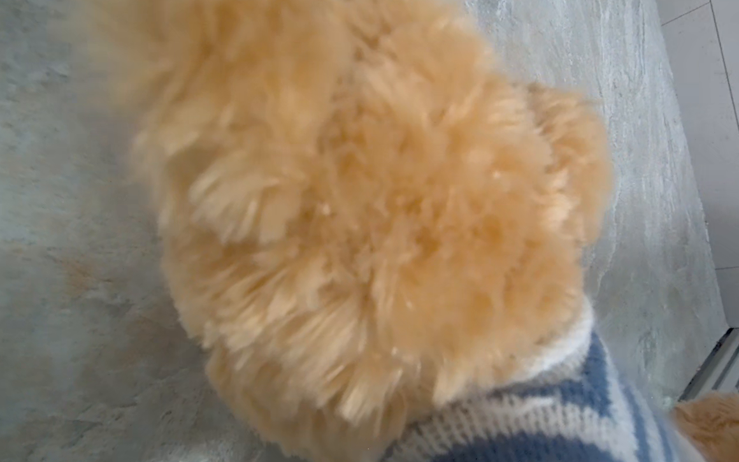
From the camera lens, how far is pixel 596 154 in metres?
0.100

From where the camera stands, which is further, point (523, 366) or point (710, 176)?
point (710, 176)

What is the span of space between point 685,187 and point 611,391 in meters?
0.563

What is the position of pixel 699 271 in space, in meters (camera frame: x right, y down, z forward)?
(0.394, 0.046, 0.506)

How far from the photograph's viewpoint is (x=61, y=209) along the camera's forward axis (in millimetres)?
121

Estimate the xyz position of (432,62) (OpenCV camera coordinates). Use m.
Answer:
(0.011, -0.028, 0.076)

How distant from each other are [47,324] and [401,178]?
0.106 metres

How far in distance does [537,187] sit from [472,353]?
3.3 centimetres

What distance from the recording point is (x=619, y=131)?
16.15 inches

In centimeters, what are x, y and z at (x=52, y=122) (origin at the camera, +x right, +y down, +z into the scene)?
(-9.1, -2.9, 12.4)

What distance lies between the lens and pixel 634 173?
16.45 inches

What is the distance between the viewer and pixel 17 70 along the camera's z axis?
121 mm

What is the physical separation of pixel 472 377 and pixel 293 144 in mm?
50

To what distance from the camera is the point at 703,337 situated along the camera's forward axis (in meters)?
0.480

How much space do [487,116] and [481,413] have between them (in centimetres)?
5.1

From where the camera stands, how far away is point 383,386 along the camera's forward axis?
7.7 centimetres

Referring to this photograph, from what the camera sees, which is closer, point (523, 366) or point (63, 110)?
point (523, 366)

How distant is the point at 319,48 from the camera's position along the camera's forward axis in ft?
0.224

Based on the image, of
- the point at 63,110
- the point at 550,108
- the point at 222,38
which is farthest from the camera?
the point at 63,110

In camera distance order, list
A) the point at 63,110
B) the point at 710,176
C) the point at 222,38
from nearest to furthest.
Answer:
the point at 222,38
the point at 63,110
the point at 710,176

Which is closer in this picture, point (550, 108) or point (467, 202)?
point (467, 202)

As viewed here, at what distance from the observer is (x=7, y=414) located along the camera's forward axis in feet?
0.349
